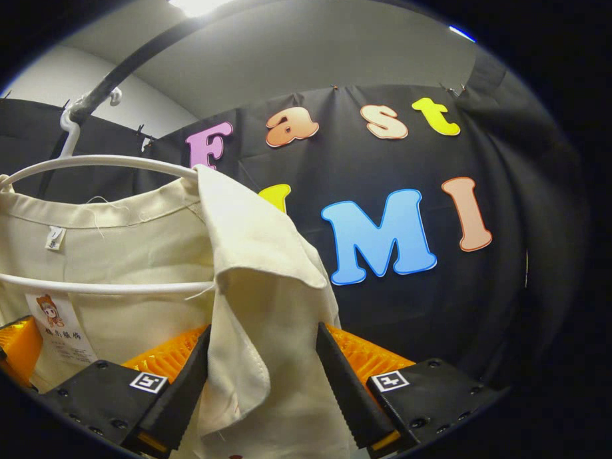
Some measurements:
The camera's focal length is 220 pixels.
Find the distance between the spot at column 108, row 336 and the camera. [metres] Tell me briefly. The z-distance from the camera to the spot at column 108, row 336 is 0.075 m.
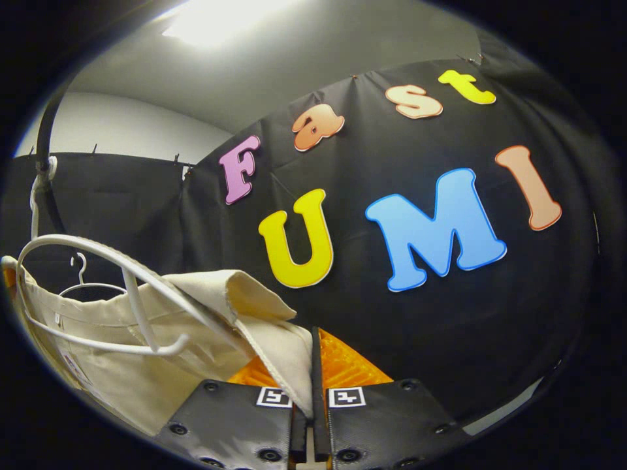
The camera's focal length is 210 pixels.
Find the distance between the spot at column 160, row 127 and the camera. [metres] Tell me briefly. The z-distance from the camera to the spot at column 160, row 127 is 1.414 m.
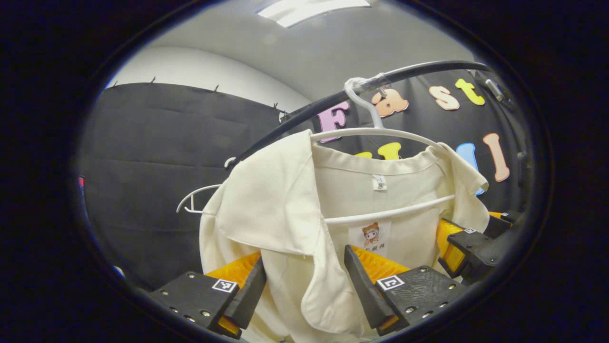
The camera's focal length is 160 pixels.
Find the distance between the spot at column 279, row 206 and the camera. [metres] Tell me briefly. The z-distance from the camera to the spot at column 279, row 206 is 0.119 m.
